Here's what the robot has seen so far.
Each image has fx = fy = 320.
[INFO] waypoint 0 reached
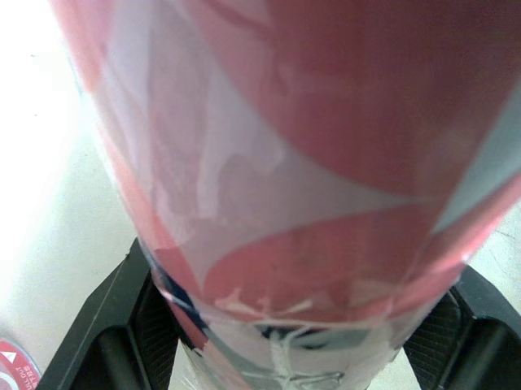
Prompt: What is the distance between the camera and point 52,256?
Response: 0.137m

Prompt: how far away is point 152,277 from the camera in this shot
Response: 0.068m

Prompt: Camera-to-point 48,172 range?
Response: 0.143m

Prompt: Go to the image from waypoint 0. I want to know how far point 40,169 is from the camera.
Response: 0.145m

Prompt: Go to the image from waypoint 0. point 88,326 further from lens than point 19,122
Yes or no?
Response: No

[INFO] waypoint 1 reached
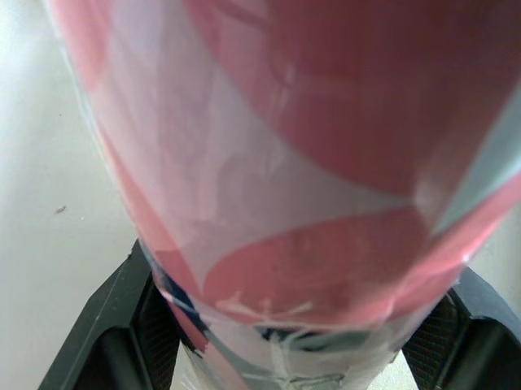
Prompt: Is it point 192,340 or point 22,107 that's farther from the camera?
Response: Point 22,107

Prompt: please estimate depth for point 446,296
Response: 0.063m

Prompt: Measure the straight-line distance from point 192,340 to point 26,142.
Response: 0.128m

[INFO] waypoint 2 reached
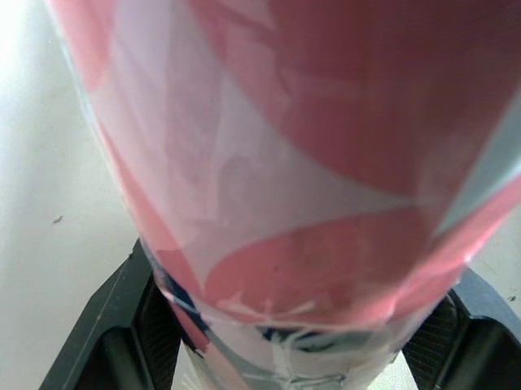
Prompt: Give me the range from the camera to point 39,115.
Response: 0.146m

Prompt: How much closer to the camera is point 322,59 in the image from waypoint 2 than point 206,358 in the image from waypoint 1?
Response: 0.024m

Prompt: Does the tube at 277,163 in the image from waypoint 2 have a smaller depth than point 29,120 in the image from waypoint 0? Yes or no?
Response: Yes

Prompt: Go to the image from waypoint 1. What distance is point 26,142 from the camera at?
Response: 0.140m

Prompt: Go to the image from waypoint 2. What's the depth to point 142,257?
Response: 0.070m

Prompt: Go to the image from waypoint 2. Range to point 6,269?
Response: 0.126m

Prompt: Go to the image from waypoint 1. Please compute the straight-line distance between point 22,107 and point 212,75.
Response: 0.145m

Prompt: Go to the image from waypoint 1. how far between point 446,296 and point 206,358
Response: 0.050m

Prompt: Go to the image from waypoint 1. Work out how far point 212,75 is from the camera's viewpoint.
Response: 0.045m

